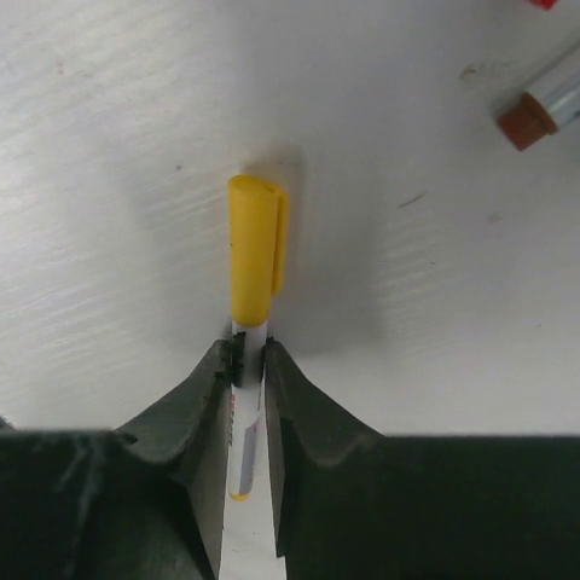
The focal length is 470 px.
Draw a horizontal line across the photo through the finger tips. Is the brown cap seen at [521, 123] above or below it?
Above.
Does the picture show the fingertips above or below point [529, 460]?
Above.
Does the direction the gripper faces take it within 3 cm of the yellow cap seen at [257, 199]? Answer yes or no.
No.
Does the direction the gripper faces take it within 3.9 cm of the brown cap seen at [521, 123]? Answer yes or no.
No.
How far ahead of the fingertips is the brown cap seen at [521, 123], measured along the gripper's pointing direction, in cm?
Approx. 0.6 cm.
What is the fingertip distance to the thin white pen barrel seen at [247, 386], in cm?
Approx. 1.2 cm.
